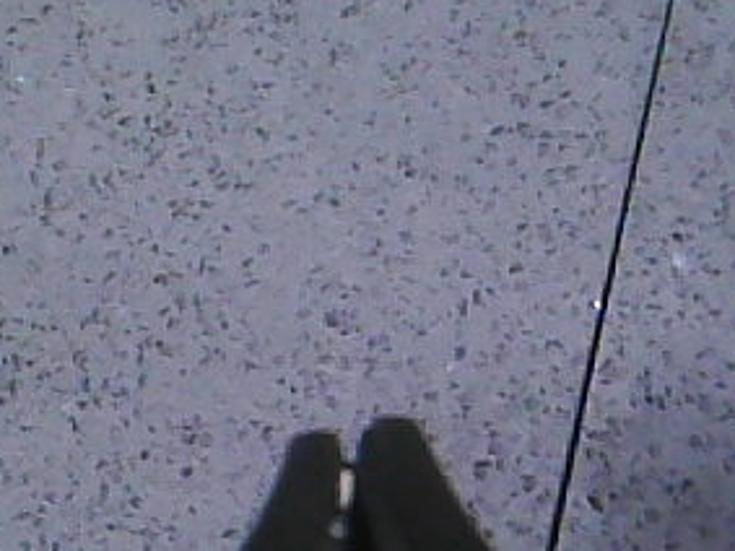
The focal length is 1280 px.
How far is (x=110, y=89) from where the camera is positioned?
31.6 centimetres

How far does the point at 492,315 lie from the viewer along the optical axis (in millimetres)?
282

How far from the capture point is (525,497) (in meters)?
0.27

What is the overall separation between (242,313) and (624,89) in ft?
0.34

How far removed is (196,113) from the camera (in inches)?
12.22

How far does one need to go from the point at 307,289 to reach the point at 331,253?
1.0 cm

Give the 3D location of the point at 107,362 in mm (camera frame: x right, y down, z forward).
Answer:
(-59, 20, 291)

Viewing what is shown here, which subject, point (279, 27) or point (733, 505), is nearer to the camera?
point (733, 505)

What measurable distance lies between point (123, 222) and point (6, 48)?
0.06m

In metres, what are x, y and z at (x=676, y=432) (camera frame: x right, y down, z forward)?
(0.063, 0.032, 0.267)

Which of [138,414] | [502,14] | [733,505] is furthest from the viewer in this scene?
[502,14]

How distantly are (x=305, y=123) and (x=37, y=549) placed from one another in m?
0.11

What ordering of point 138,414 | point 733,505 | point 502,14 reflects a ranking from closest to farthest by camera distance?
point 733,505 → point 138,414 → point 502,14

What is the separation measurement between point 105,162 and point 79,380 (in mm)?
54

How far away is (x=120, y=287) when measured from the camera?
0.975 feet

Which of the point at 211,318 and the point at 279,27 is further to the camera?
the point at 279,27

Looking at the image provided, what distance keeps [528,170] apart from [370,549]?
0.21m

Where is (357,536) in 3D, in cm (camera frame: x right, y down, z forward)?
(-0.1, 1.9, 9.5)

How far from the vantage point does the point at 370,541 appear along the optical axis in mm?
93

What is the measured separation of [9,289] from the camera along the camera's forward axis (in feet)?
0.99

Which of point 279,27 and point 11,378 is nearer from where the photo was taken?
point 11,378

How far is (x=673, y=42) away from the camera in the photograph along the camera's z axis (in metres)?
0.30

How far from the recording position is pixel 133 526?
0.28 m
